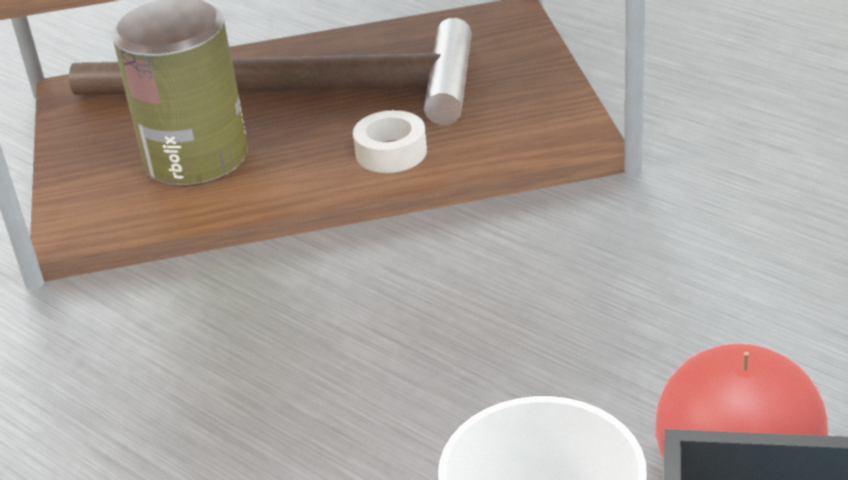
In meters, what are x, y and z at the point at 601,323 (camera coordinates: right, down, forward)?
(0.106, 0.050, 0.816)

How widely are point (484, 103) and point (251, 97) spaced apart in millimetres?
177

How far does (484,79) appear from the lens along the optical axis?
3.363 feet

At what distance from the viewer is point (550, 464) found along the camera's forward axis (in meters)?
0.647

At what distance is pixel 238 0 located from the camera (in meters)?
1.194

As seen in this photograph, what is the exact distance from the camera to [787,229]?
874mm

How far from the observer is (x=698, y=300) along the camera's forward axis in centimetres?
82.6

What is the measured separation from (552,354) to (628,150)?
0.190m

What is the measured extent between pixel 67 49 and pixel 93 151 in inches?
7.68

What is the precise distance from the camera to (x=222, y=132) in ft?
3.037

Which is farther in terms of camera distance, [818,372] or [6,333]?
[6,333]

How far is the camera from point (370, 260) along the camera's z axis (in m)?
0.883

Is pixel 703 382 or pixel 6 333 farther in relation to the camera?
pixel 6 333

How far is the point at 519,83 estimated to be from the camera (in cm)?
101.6

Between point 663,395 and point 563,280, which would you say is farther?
point 563,280

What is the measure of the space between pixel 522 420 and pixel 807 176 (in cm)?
37.5

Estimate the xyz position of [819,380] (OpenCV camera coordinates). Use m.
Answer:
(0.220, 0.078, 0.763)
